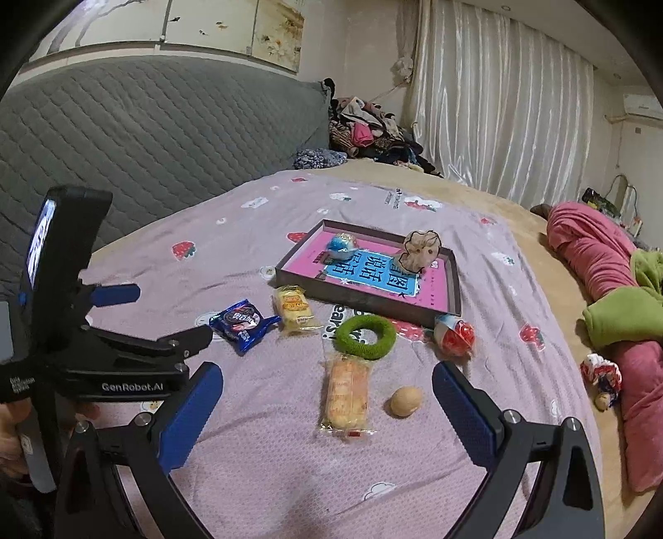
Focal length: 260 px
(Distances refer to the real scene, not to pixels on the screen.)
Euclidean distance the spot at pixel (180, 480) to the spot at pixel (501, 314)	0.527 metres
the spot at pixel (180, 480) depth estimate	0.153 metres
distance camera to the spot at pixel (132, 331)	0.291 metres
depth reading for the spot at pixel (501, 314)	0.389 metres
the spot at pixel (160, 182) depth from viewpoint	0.602 metres
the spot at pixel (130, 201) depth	0.522 metres
